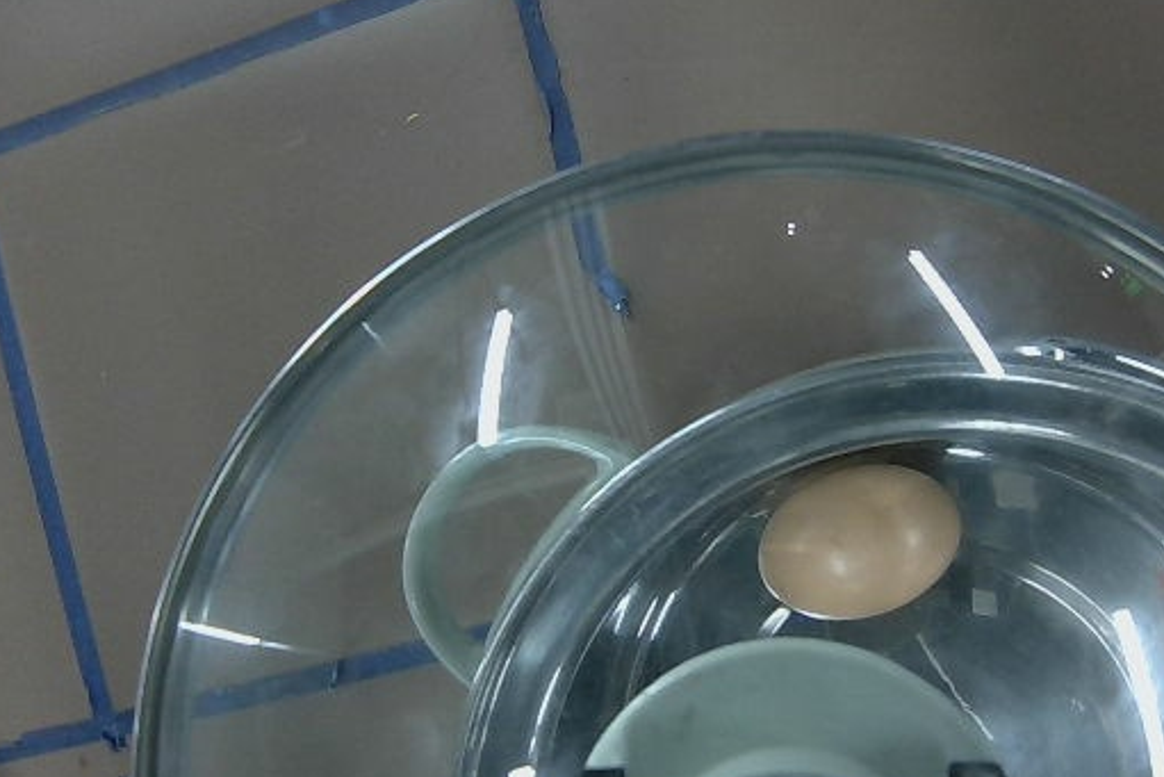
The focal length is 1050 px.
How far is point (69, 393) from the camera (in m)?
0.42
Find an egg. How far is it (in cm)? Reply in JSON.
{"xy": [866, 534], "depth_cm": 26.6}
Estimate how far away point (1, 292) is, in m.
0.42
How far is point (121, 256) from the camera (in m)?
0.41
